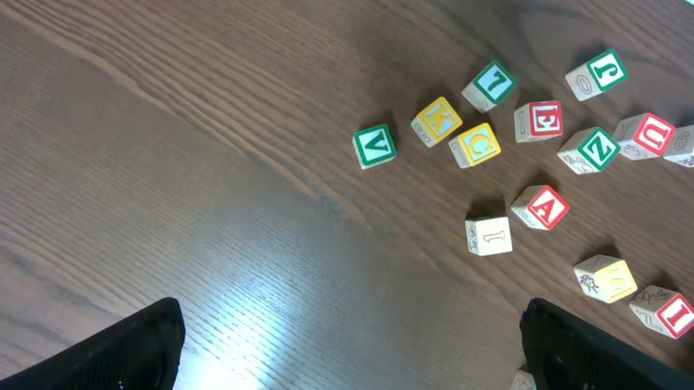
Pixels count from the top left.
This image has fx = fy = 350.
How close are the fingertips to the red-lettered block at <540, 206>, distance-wise? I need it in cm. -> 27cm
How much approach distance remains between the fingertips and the white cube at <488, 231>? I need it in cm. -> 19cm
how far is the green-marked cube at <374, 147> away from the gripper tips
I need it in cm. -> 22cm
